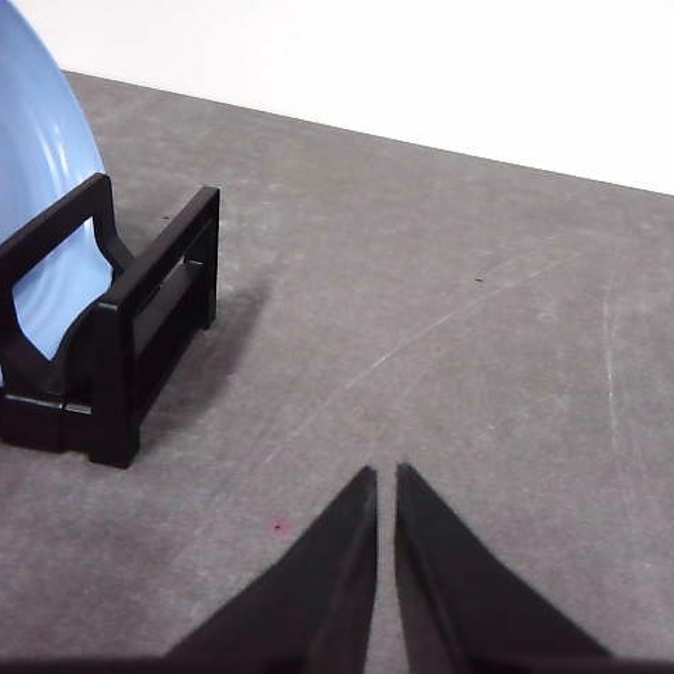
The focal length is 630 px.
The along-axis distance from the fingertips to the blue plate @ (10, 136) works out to 23.0 cm.
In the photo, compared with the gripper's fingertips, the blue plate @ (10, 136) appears higher.
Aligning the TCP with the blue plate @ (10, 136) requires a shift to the left.
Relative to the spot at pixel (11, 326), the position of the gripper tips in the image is lower.
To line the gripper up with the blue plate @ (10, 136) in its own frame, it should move 18.8 cm left and 4.9 cm up.
